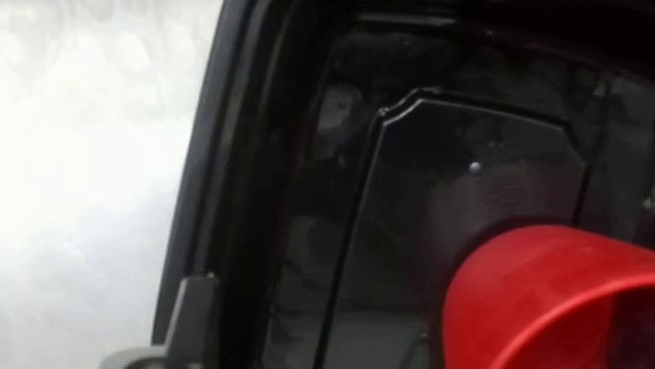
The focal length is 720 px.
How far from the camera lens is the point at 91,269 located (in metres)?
0.24

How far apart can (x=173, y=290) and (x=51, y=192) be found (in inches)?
2.65

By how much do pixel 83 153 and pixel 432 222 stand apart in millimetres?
114

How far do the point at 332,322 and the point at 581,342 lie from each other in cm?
7.5

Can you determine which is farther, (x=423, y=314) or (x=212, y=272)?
(x=423, y=314)

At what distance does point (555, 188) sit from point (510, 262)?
4.1 centimetres

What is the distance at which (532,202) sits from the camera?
0.732ft

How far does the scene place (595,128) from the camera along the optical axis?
0.709 ft

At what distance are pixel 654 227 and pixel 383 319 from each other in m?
0.09

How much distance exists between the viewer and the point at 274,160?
0.21 meters

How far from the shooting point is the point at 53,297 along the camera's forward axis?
24.3 cm

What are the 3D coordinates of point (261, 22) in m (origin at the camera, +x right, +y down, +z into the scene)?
(-0.017, -0.040, 0.182)

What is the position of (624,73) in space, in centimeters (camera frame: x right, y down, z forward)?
(8.3, -3.1, 21.0)

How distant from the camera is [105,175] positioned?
0.769 feet

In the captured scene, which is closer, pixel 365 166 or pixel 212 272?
pixel 212 272

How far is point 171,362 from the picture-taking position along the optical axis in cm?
11.6

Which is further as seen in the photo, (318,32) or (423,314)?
(423,314)

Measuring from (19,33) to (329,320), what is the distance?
13.5 centimetres

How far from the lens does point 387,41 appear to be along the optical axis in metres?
0.21

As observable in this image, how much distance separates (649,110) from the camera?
21.1 centimetres

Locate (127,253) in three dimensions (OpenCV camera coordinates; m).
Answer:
(-0.067, 0.023, 0.239)
